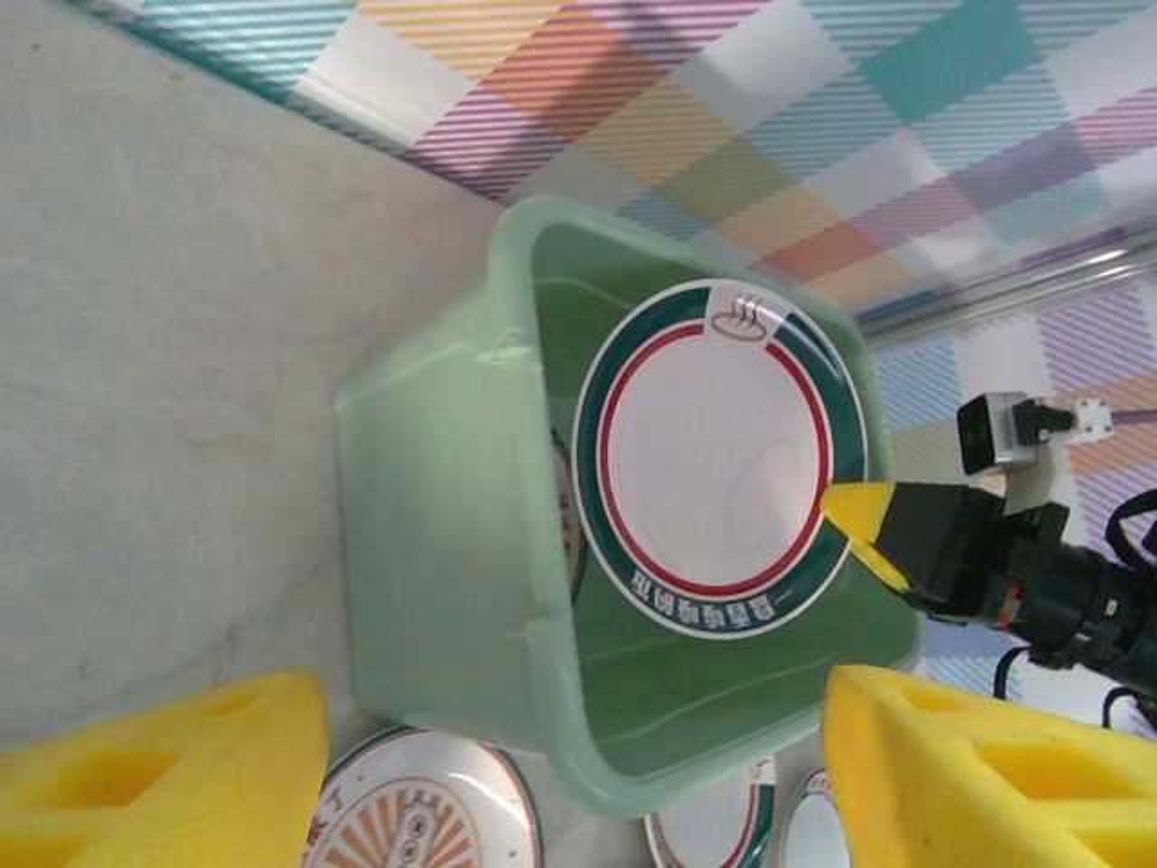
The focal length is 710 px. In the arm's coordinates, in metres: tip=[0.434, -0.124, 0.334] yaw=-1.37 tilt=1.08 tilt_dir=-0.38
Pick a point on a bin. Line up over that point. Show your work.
Bin: at (476, 646)
Going straight down, the gripper lands at: (41, 716)
Offset right in the image ≈ 0.124 m
Offset up in the image ≈ 0.027 m
Image right, in the arm's axes = (cos(yaw), sin(yaw)) = (cos(-1.37), sin(-1.37)) = (0.199, -0.980)
Image up, in the arm's axes = (-sin(yaw), cos(yaw)) = (0.980, 0.199)
Move = offset right × image right + offset up × image up = 0.124 × (0.199, -0.980) + 0.027 × (0.980, 0.199) = (0.051, -0.116) m
Target = tip + move = (0.434, -0.124) + (0.051, -0.116) = (0.485, -0.240) m
Length of the move = √(0.051² + (-0.116)²) = 0.127 m
Lined up before the move (within 0.02 m)? 0.127 ≥ 0.02, so no
